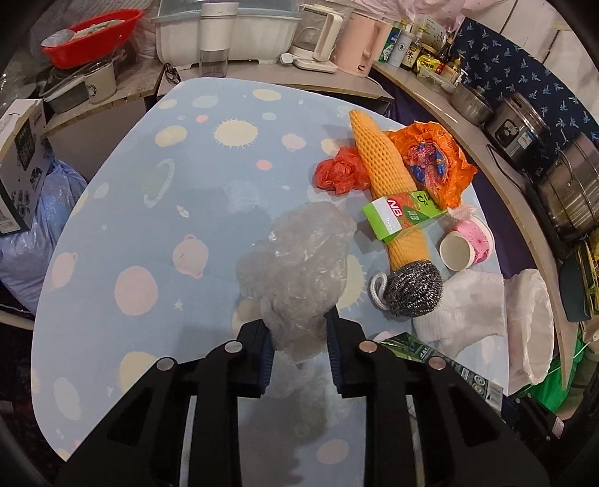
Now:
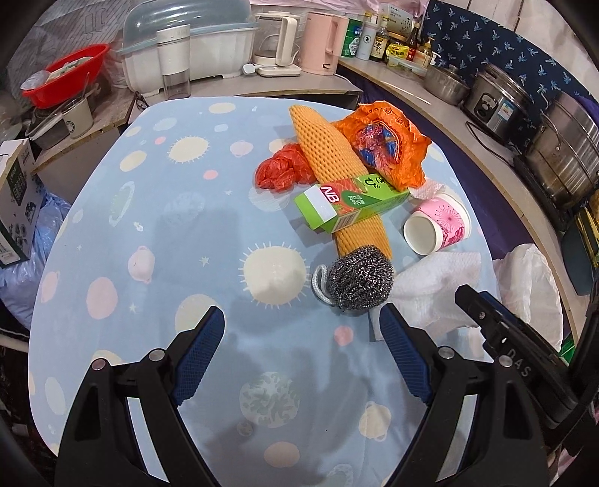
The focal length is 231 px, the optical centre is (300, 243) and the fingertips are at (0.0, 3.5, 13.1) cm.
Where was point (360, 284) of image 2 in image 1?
[420, 294]
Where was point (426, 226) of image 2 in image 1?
[462, 246]
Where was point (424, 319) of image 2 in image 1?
[457, 329]
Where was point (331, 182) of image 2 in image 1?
[393, 196]
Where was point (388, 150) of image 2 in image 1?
[437, 171]
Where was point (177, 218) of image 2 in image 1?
[229, 207]
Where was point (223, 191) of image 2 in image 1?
[279, 186]
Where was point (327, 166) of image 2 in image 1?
[385, 177]
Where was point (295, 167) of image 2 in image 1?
[356, 173]
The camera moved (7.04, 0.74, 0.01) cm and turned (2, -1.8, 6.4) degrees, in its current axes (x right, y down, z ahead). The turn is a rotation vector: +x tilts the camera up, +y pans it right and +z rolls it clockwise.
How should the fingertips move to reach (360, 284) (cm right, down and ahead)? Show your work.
In image 1: (420, 294)
Lens distortion: too large to triangulate
Estimated depth ≈ 17.8 cm
Right of the camera ≈ 4.8 cm
Down from the camera ≈ 3.3 cm
Offset = (right, down, depth) − fingertips = (4.8, 3.3, 17.8) − (0.0, 3.5, 13.1) = (4.8, -0.2, 4.7) cm
Would the fingertips close on that exact spot? no
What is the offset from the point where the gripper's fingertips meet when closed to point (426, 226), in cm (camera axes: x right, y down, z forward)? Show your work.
In image 1: (462, 246)
Lens distortion: too large to triangulate
Estimated depth ≈ 23.7 cm
Right of the camera ≈ 14.5 cm
Down from the camera ≈ -1.9 cm
Offset = (right, down, depth) − fingertips = (14.5, -1.9, 23.7) − (0.0, 3.5, 13.1) = (14.5, -5.4, 10.6) cm
Would the fingertips close on that exact spot? no
